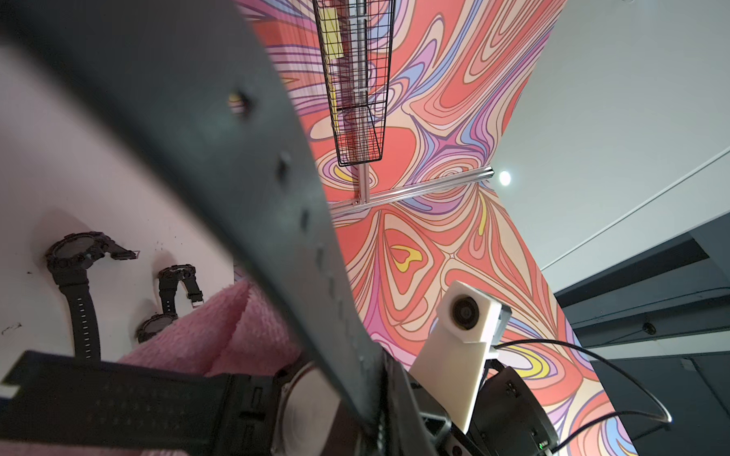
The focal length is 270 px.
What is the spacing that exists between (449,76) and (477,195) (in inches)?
18.04

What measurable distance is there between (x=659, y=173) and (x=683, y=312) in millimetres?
1319

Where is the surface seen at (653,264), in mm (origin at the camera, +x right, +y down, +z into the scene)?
(2180, 255, 1985)

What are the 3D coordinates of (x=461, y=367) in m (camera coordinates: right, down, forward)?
(0.066, 0.089, 0.186)

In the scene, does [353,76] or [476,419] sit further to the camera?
[353,76]

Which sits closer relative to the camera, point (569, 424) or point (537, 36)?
point (537, 36)

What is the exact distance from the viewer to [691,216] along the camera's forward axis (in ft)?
4.376

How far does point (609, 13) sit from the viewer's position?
1282mm

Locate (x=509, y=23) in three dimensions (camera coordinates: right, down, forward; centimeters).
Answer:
(32.0, -42.5, 58.4)

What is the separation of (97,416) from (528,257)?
0.998m

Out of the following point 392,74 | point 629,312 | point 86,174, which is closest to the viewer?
point 86,174

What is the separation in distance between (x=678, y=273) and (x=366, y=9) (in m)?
2.692

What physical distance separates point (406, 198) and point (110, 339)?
32.55 inches

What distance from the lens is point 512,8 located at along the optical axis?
0.559 meters

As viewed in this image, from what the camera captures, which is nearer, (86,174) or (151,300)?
(86,174)

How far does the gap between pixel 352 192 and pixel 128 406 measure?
33.82 inches

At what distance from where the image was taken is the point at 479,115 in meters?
0.797

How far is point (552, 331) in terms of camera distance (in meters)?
0.773

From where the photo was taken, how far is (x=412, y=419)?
67mm

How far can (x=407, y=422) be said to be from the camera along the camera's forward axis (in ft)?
0.217

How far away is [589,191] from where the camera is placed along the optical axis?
170.5 cm

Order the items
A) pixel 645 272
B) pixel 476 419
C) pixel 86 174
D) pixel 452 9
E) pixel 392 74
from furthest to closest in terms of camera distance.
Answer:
pixel 645 272 > pixel 392 74 > pixel 452 9 > pixel 86 174 > pixel 476 419

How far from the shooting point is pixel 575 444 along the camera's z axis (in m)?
0.671
